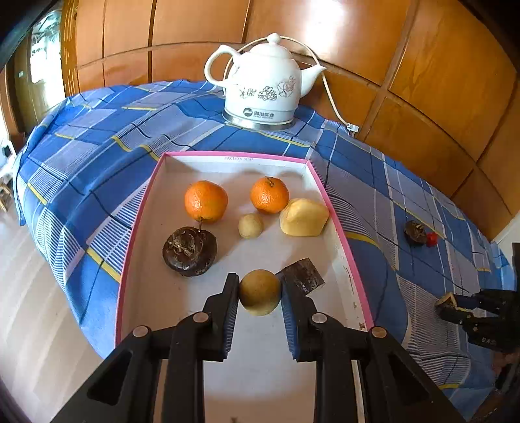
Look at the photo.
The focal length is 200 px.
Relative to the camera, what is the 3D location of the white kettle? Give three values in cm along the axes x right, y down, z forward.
[1.2, -24.1, 28.6]
